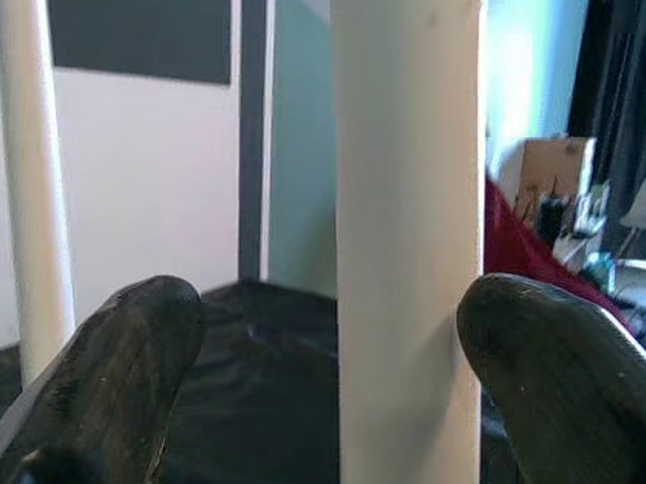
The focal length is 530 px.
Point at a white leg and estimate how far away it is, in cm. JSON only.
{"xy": [405, 5], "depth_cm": 8.9}
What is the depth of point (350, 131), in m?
0.098
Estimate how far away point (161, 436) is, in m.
0.081
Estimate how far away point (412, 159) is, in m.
0.093
